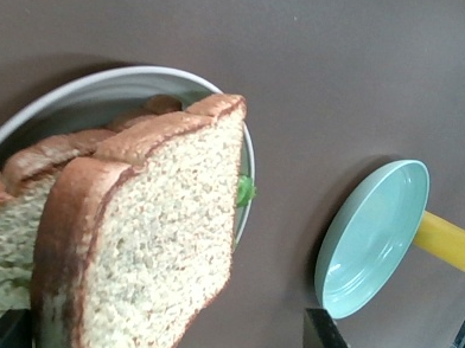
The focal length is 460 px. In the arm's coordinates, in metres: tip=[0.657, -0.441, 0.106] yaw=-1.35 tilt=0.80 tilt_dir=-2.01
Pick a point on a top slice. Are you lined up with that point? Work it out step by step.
Top slice: pixel (154, 246)
Going straight down, the gripper lands at: (146, 292)
Offset right in the image ~ 0.009 m
Offset up in the image ~ 0.013 m
Image right, in the arm's axes = (cos(yaw), sin(yaw)) = (cos(-1.35), sin(-1.35)) = (0.219, -0.976)
Image up, in the arm's axes = (-sin(yaw), cos(yaw)) = (0.976, 0.219)
Move = offset right * image right + offset up * image up = 0.009 * (0.219, -0.976) + 0.013 * (0.976, 0.219) = (0.015, -0.006) m
New position = tip + move = (0.657, -0.441) + (0.015, -0.006) = (0.672, -0.447) m
Length of the move = sqrt(0.015**2 + (-0.006)**2) = 0.016 m
Lined up (within 0.02 m)? 0.016 < 0.02, so yes
